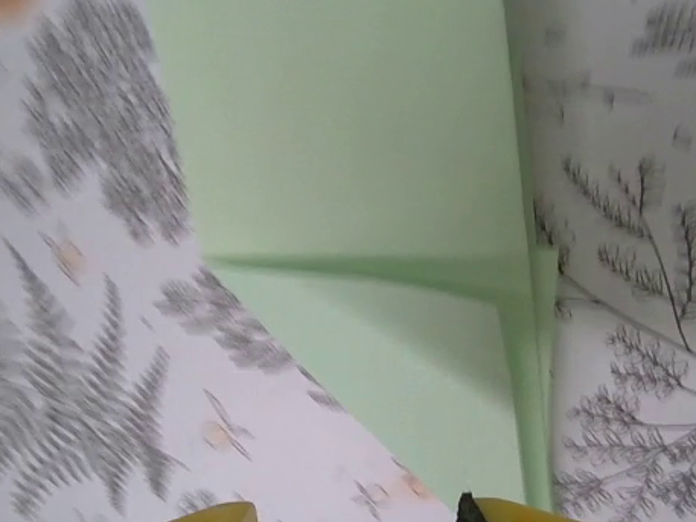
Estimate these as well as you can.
<question>Point (15, 270) vs point (664, 399): is the first one farther from the camera?</question>
<answer>Yes.</answer>
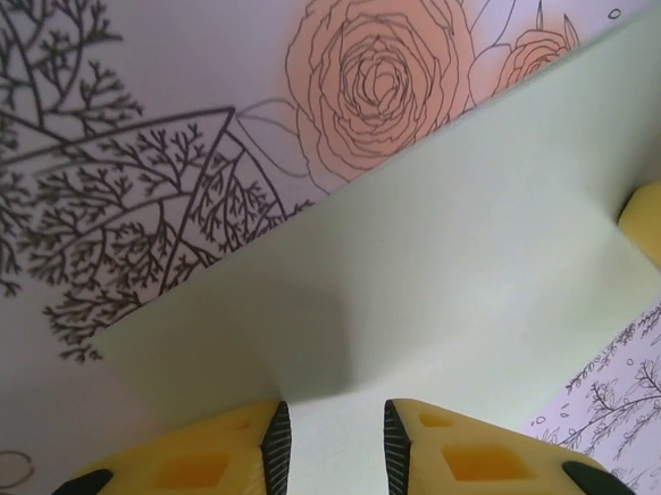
<question>Point (3, 387) vs point (550, 251): is the first one farther from the camera?</question>
<answer>No.</answer>
